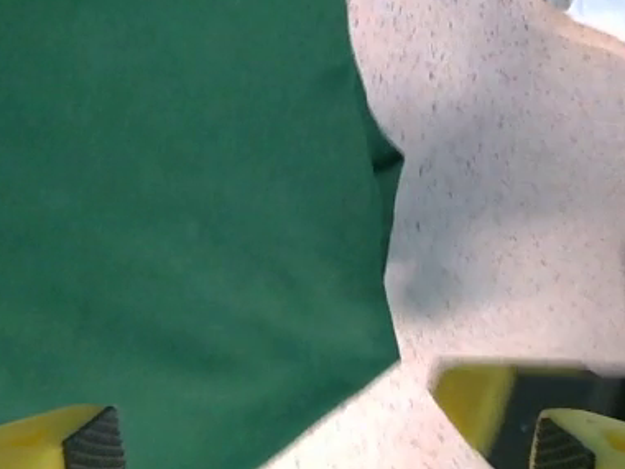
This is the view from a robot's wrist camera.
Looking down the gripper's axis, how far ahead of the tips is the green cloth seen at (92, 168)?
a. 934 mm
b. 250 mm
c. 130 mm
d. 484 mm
c
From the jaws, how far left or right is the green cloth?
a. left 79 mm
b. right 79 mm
a
